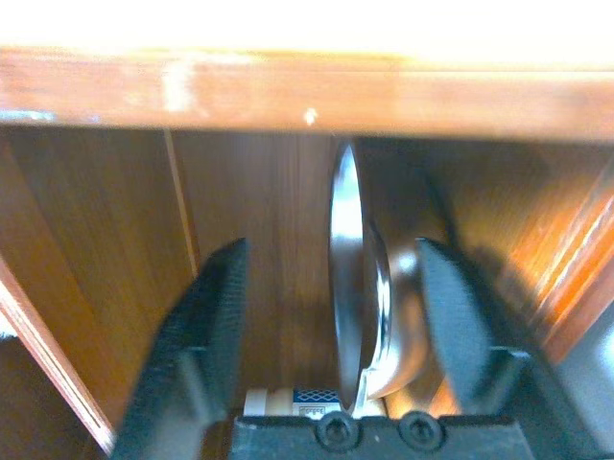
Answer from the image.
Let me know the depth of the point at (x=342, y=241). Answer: 29.9cm
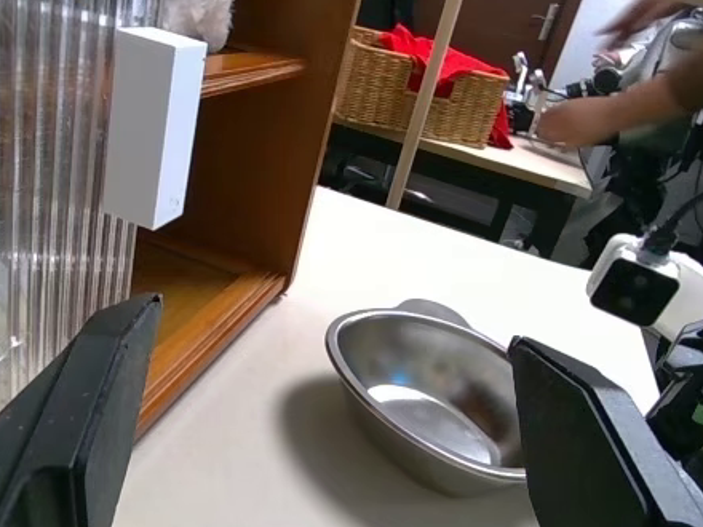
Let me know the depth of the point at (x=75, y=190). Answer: 18.8cm
